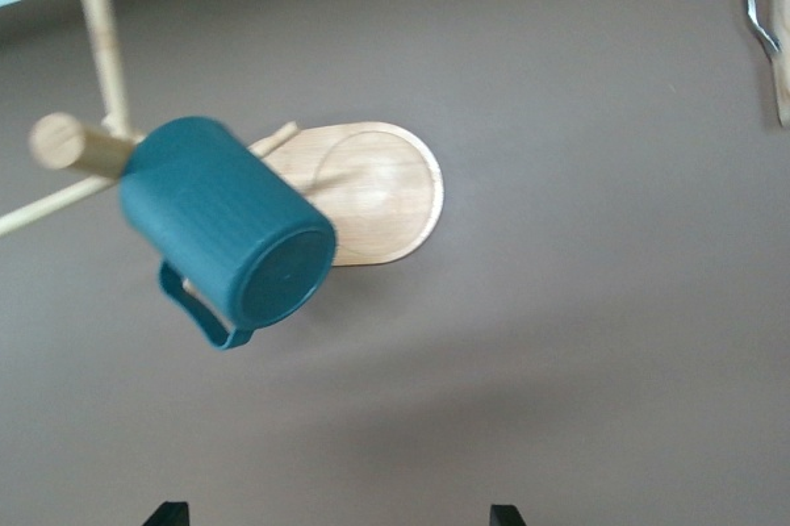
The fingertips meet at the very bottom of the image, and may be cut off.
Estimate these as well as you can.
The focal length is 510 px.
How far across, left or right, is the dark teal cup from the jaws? Best guess: 0.058 m left.
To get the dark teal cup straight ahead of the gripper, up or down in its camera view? Up from the camera's view.
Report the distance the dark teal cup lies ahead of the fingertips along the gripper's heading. 0.087 m more.
